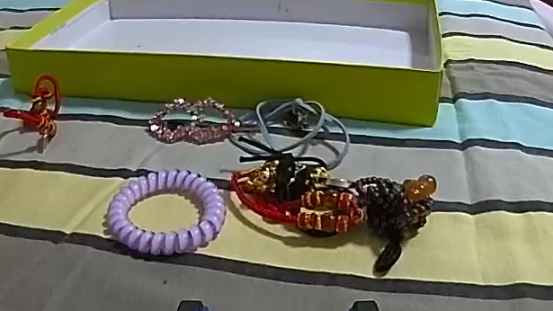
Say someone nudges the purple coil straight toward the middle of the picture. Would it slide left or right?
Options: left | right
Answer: right
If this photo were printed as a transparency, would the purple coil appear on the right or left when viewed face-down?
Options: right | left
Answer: right
